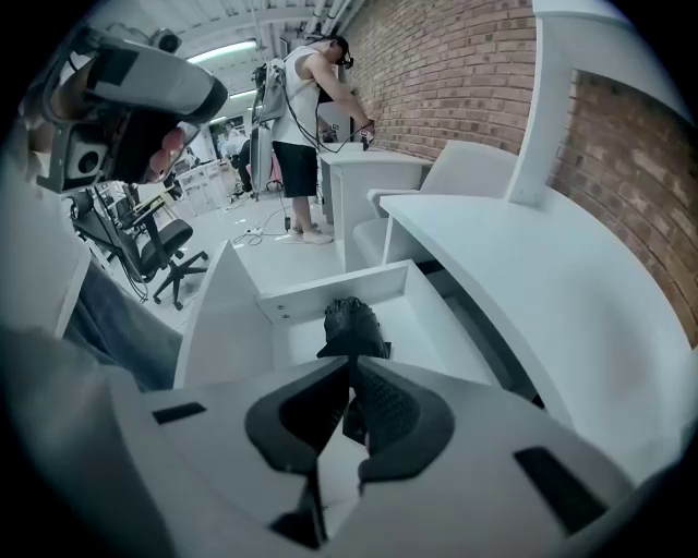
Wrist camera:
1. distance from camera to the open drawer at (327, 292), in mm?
286
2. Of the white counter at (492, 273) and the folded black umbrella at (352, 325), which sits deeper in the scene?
folded black umbrella
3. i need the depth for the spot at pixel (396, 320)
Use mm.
307
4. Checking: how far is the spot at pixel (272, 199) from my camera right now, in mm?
2494
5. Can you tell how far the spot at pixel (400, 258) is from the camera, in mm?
323
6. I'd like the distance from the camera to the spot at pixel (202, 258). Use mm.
1367
